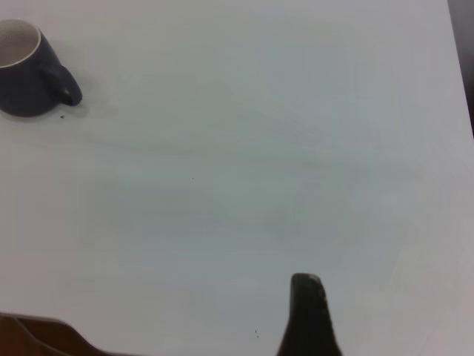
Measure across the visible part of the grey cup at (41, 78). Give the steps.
Real size ≈ 10.1 cm
Edge pixels: (41, 31), (41, 114)
Size in pixels = 114 − 31 = 83 px
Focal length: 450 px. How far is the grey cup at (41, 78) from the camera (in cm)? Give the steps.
Distance = focal length × real size ÷ size in pixels = 450 × 10.1 ÷ 83 = 54.8 cm
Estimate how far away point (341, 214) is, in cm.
50.8
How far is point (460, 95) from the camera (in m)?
0.589
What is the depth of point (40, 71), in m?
0.517
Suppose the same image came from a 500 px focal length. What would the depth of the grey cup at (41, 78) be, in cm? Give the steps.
Distance = focal length × real size ÷ size in pixels = 500 × 10.1 ÷ 83 = 60.8 cm
